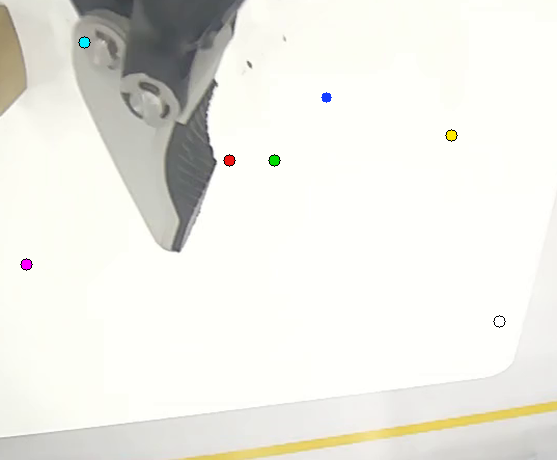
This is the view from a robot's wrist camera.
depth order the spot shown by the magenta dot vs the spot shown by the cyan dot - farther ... spot shown by the magenta dot
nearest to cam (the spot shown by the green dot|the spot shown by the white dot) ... spot shown by the green dot
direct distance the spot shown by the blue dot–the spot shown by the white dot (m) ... 0.27
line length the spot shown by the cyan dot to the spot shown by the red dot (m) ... 0.24
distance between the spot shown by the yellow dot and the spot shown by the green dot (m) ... 0.12
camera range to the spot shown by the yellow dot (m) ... 0.31
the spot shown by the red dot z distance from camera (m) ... 0.34
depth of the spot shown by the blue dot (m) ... 0.31
